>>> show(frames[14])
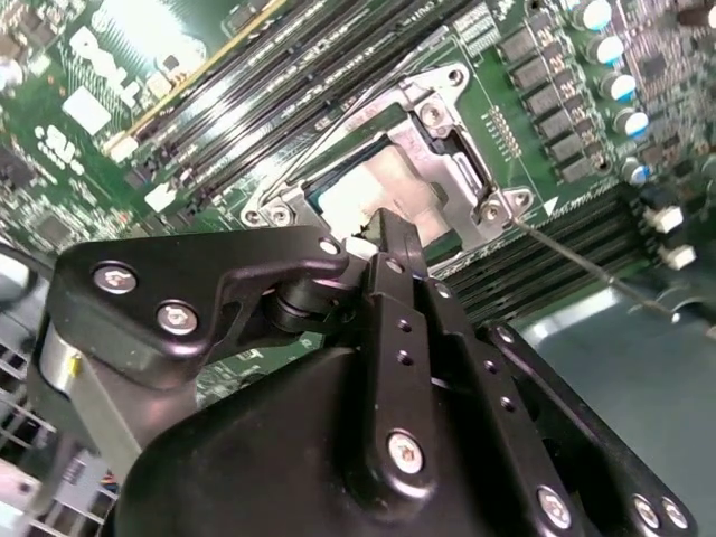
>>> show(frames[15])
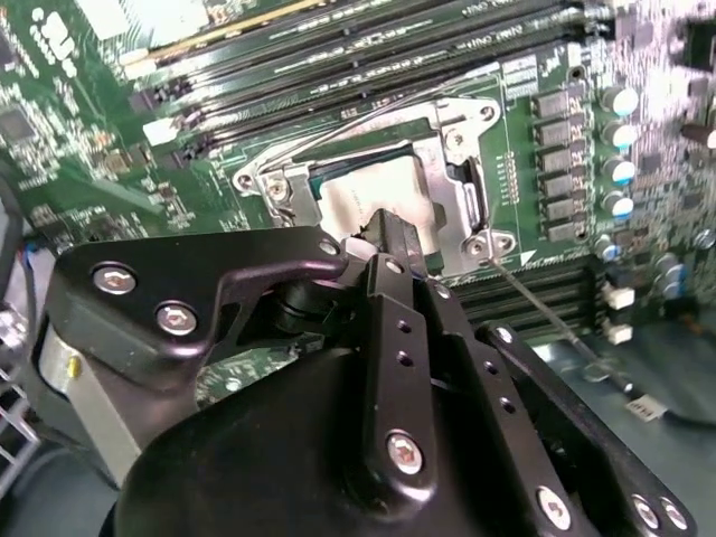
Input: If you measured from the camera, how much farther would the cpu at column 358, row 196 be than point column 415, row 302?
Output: 4.3 cm
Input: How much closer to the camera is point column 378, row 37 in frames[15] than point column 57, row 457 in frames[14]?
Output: 2.7 cm
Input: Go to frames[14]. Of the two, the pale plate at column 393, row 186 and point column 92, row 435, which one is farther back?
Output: The pale plate at column 393, row 186
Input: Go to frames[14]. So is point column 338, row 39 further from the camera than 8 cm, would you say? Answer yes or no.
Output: Yes
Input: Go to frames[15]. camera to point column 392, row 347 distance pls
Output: 8.6 cm
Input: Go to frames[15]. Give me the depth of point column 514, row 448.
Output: 7.5 cm
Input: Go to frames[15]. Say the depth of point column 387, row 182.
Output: 16.6 cm
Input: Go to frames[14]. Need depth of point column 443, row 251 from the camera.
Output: 18.9 cm
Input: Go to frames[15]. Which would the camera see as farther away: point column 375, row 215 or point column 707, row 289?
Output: Point column 707, row 289
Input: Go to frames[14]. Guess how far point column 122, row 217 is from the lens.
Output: 18.5 cm
